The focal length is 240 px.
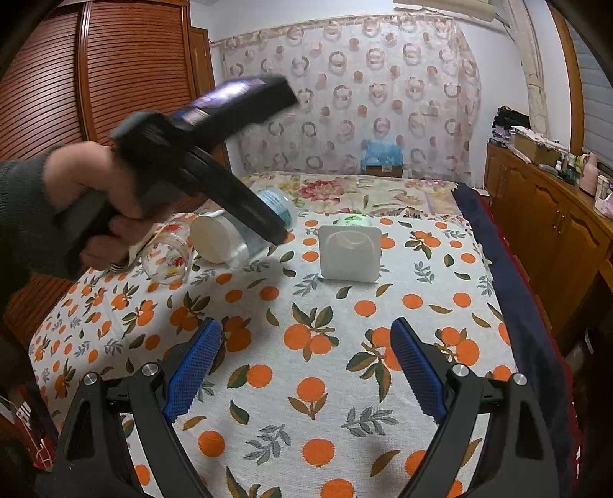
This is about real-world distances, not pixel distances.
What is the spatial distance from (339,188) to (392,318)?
1.123 meters

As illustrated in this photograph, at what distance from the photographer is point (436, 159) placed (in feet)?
5.491

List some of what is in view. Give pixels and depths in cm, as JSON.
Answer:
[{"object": "orange-print tablecloth", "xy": [306, 383], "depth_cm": 16.4}, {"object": "patterned curtain", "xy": [353, 95], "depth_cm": 161.6}, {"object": "flowered bedspread", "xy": [345, 191], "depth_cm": 119.3}, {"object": "table", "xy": [421, 290], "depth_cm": 22.5}]

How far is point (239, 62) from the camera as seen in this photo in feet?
5.230

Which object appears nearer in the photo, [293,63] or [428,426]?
[428,426]

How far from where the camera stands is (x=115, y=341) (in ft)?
0.670

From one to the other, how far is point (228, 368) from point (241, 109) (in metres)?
0.198

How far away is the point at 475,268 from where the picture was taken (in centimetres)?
23.5

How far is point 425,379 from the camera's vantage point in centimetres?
7.2

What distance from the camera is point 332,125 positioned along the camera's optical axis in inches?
71.89

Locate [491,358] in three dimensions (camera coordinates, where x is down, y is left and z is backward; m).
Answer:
(0.088, -0.163, -0.145)

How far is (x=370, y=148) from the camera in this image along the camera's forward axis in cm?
183.0

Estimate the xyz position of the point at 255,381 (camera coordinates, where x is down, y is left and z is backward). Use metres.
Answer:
(0.099, 0.040, -0.169)

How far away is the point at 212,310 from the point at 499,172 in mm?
2108

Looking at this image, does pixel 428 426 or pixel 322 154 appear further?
pixel 322 154

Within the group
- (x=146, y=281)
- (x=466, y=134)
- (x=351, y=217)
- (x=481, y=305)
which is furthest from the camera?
(x=466, y=134)

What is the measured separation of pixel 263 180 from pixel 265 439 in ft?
4.695

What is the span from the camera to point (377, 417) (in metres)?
0.134
